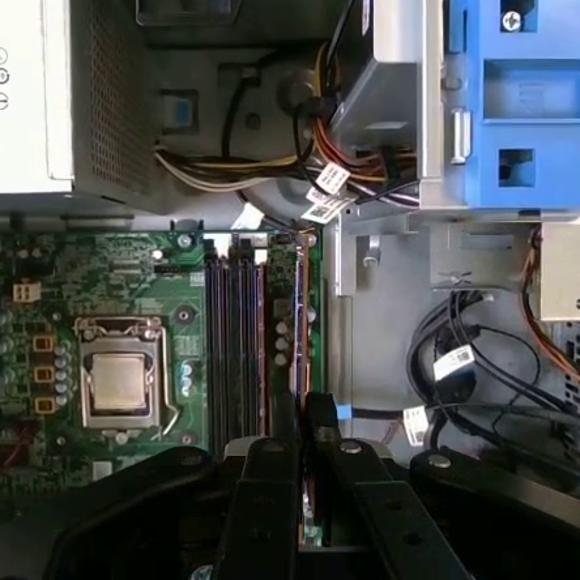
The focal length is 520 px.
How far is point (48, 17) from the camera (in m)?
0.15
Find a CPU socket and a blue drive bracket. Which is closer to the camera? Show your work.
CPU socket: pixel (126, 383), depth ≈ 30.1 cm
Blue drive bracket: pixel (532, 24), depth ≈ 14.6 cm
Comparison: 14.6 < 30.1
Closer to the camera: blue drive bracket
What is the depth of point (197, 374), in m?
0.30
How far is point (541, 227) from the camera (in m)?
0.16
